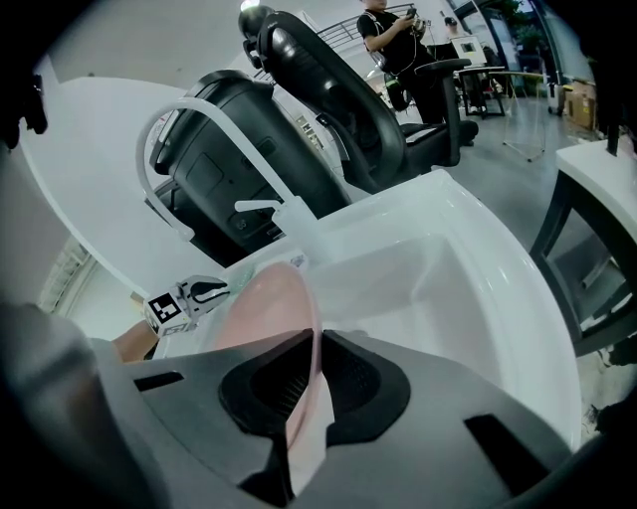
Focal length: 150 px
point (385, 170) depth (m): 0.438
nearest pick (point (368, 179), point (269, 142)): point (269, 142)
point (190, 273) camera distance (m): 0.412
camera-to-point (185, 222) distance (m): 0.643
